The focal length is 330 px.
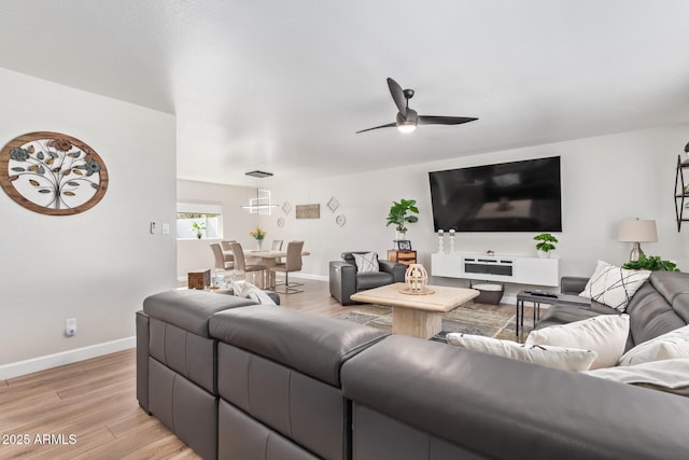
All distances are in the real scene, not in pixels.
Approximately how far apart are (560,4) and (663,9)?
600mm

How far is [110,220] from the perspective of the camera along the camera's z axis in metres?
3.12

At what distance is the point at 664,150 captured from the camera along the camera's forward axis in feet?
13.3

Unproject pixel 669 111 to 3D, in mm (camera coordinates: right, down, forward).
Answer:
(3444, -1256, 3479)

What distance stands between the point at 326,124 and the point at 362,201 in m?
3.27

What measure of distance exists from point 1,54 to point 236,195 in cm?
635

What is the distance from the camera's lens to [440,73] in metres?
2.63

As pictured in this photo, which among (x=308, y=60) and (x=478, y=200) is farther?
(x=478, y=200)

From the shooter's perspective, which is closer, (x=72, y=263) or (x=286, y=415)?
(x=286, y=415)

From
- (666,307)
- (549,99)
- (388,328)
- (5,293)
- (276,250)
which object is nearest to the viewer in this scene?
(666,307)

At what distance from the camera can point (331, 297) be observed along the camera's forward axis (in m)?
5.54

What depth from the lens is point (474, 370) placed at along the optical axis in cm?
86

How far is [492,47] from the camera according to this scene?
226cm

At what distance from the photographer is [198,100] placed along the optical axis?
3.15 m

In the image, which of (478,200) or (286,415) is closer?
(286,415)

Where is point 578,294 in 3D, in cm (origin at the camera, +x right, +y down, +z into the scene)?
(248, 68, 348)

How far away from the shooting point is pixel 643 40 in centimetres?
217

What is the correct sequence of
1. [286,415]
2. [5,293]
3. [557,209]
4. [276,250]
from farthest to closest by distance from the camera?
[276,250] → [557,209] → [5,293] → [286,415]

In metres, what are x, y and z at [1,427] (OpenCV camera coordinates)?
(-2.01, 1.16, 1.92)

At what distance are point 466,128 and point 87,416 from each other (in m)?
4.41

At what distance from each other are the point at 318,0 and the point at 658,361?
6.85ft

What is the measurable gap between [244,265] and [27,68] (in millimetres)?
4082

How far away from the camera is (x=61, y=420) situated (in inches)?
78.4
